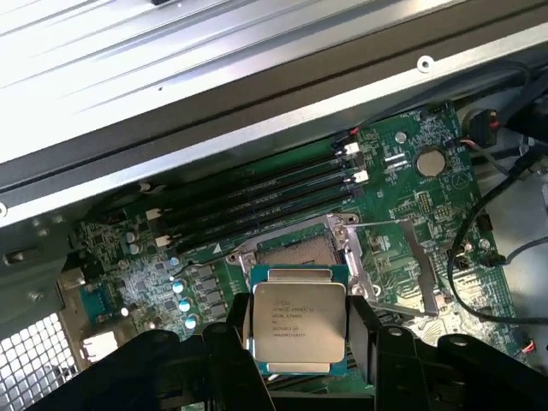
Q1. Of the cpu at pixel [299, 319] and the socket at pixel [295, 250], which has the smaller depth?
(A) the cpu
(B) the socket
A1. (A)

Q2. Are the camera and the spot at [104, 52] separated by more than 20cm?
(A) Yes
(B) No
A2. (A)

